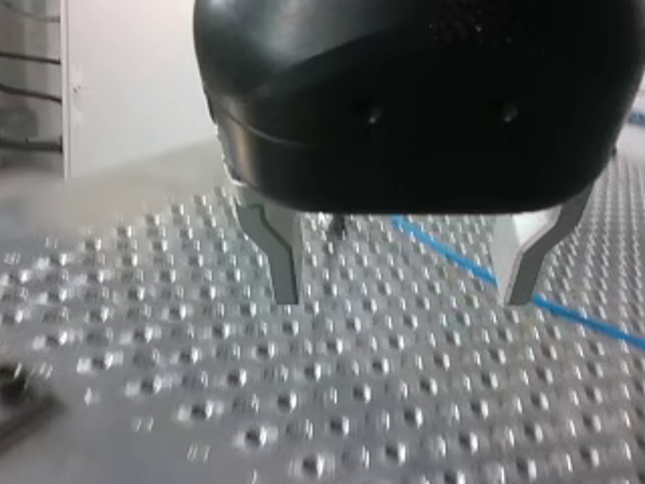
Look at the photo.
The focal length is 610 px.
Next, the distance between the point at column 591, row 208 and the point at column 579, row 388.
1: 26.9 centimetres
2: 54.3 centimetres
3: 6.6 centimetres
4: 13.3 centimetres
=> 1
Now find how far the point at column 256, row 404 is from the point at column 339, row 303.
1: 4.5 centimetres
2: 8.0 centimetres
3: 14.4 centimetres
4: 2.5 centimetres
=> 2
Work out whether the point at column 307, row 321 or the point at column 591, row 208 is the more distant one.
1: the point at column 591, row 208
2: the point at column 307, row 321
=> 1
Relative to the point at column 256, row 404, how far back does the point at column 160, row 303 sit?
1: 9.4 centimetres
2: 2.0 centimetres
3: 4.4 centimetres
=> 3
